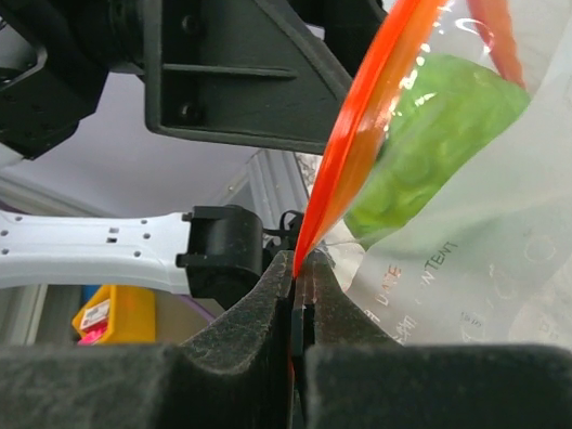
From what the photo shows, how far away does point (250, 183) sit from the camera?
0.717m

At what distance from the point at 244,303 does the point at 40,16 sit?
200 mm

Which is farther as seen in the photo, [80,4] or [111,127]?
[111,127]

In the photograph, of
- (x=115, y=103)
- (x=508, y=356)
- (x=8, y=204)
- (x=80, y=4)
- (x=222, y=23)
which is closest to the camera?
(x=508, y=356)

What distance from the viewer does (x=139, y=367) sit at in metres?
0.034

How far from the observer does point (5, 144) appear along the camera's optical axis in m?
0.294

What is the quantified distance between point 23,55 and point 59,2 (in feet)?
0.142

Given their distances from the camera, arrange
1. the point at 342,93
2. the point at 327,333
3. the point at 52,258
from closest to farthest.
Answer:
the point at 327,333 → the point at 342,93 → the point at 52,258

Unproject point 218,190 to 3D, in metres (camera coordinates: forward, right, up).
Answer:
(0.776, -0.109, 0.040)

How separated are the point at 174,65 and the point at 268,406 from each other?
0.132m

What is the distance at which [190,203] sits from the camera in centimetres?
78.3

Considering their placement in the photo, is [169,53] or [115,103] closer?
[169,53]

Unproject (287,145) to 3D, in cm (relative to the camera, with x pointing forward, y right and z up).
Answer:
(15.2, 0.1, 2.2)

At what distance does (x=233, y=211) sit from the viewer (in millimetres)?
447

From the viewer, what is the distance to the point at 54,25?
0.232m

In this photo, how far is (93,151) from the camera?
27.27 inches

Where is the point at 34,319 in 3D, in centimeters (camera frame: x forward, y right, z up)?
(216.0, -110.4, -45.9)

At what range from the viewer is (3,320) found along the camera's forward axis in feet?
6.869

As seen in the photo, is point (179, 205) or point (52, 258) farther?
point (179, 205)

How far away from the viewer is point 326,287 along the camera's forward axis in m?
0.108

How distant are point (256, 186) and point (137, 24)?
0.483 meters

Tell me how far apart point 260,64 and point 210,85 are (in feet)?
0.076
